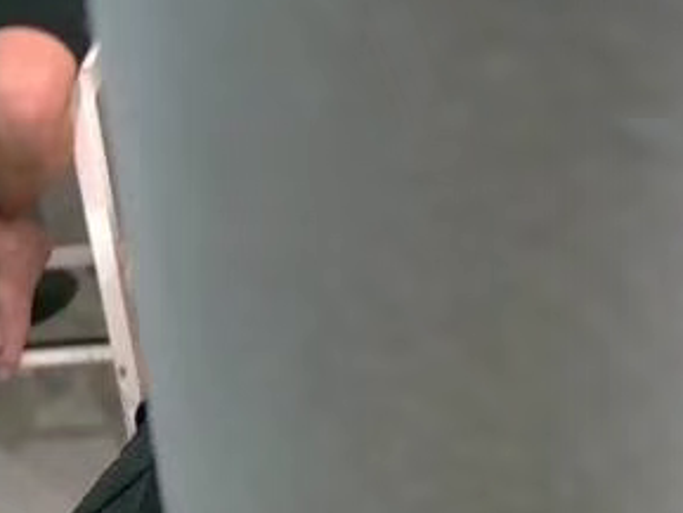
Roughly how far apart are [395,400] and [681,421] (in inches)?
0.58

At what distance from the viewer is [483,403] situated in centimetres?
5.0

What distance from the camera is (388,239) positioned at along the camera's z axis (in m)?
0.047

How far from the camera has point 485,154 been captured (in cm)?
4.4

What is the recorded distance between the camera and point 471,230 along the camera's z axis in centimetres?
4.6

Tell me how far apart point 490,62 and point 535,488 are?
0.076 feet

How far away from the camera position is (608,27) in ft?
0.132

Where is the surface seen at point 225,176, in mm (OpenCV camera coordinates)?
(-6, -4, 50)

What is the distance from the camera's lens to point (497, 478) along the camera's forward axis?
5.1 cm

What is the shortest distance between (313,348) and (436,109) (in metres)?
0.015

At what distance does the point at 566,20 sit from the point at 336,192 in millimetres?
14

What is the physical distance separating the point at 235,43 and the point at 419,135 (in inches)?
0.40

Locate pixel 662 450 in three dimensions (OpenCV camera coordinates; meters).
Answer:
(0.017, 0.010, 0.049)

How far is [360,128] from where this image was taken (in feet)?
0.148

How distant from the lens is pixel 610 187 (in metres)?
0.043

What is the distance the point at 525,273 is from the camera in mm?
46

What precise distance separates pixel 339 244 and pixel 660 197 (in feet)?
0.051

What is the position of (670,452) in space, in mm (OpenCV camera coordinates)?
(17, 10, 49)
